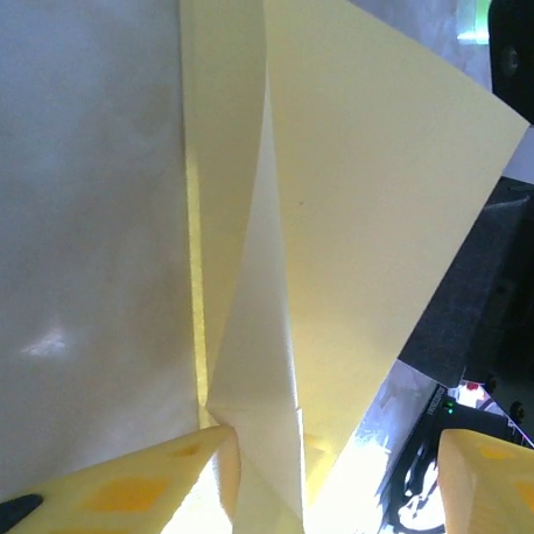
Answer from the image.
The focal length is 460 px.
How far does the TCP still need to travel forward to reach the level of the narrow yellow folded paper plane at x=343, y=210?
24 millimeters
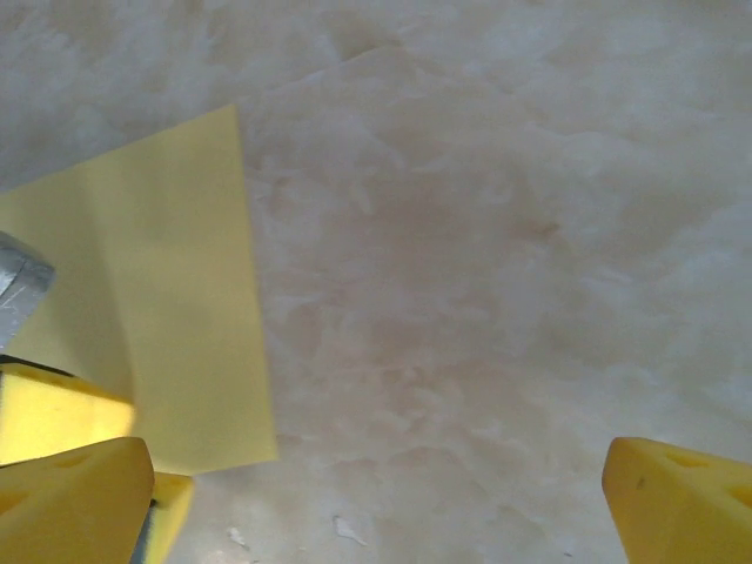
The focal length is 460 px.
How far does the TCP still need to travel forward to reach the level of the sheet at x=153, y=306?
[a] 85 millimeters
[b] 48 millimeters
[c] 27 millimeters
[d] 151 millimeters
[d] 151 millimeters
